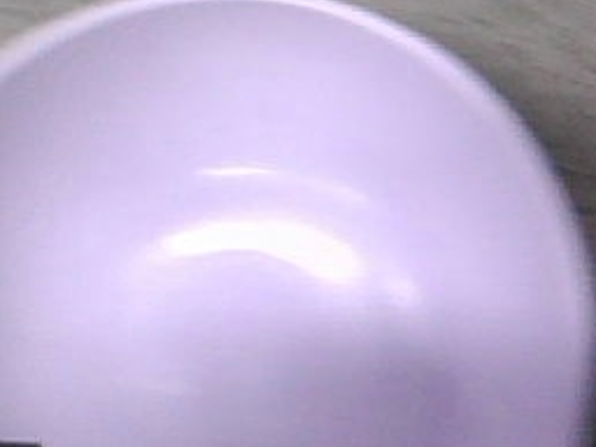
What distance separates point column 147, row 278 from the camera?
Approx. 25.2 cm.
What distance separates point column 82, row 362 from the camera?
Approx. 24.3 cm.
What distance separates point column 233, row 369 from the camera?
Approx. 24.8 cm.
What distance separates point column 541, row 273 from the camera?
Approx. 21.2 cm.
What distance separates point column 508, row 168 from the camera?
Approx. 21.6 cm.
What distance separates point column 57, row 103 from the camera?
Approx. 22.6 cm.
